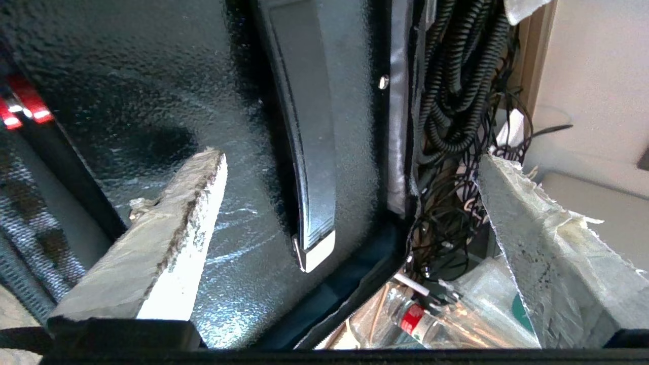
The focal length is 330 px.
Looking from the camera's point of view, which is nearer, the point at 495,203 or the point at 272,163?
the point at 495,203

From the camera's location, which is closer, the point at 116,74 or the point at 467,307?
the point at 116,74

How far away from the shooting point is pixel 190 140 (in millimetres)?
125

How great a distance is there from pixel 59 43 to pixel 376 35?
145 millimetres

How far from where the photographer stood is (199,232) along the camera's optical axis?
9.4 centimetres

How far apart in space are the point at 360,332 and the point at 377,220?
53.9 cm

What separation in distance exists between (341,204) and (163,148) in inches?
4.99

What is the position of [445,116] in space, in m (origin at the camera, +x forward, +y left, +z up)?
(0.523, -0.190, 0.107)

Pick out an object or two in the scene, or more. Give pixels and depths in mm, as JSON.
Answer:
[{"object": "flat black handle", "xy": [309, 141], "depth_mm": 147}, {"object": "case", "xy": [152, 101], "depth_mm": 110}]

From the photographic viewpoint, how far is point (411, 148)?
0.228m

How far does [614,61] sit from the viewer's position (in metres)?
0.612

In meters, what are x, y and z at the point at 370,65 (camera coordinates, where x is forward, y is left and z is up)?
(0.189, -0.025, 0.068)

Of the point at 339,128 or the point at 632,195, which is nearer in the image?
the point at 339,128

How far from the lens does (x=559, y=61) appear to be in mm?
674

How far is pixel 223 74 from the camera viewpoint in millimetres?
124

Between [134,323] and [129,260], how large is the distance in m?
0.019

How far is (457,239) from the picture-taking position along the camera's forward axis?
2.541ft

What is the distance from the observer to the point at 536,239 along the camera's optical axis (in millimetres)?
89
